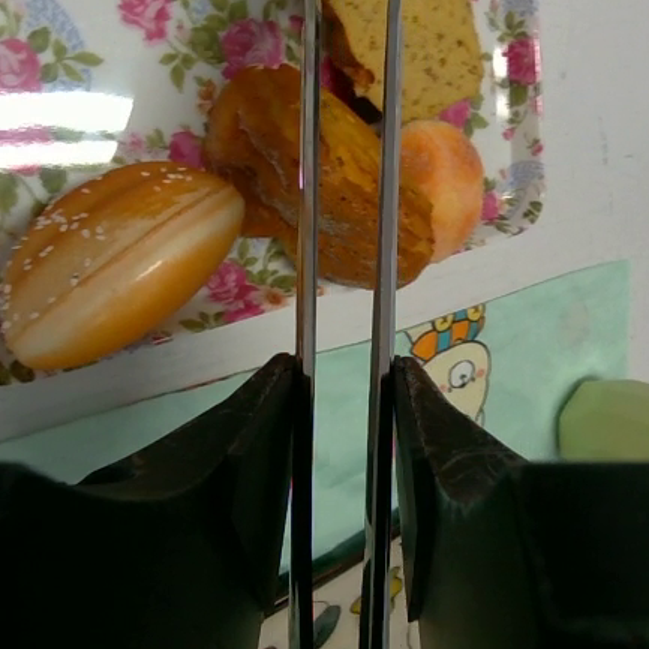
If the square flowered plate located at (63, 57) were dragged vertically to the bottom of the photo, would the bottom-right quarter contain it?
no
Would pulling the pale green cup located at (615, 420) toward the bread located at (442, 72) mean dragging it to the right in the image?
no
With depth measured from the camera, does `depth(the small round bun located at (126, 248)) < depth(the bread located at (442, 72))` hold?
yes
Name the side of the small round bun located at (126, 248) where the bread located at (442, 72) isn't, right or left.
left
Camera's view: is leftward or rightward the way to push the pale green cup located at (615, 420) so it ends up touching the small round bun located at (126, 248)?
leftward
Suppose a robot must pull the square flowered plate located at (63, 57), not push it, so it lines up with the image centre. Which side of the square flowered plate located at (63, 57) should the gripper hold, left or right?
right
